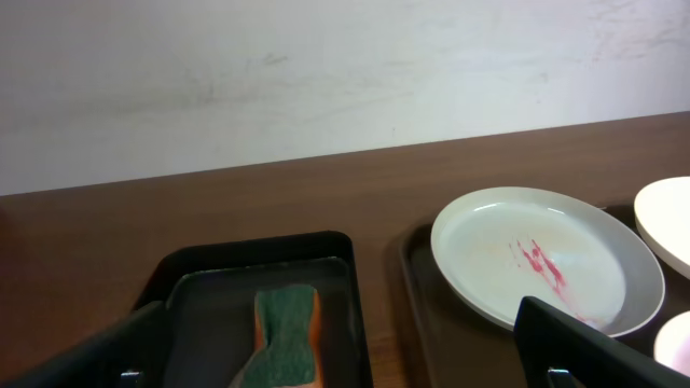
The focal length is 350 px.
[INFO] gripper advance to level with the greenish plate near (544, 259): 20 centimetres
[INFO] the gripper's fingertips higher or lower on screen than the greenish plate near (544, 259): Lower
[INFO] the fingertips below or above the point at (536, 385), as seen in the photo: Above
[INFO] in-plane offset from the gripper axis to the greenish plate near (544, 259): Right 19 centimetres, then down 13 centimetres
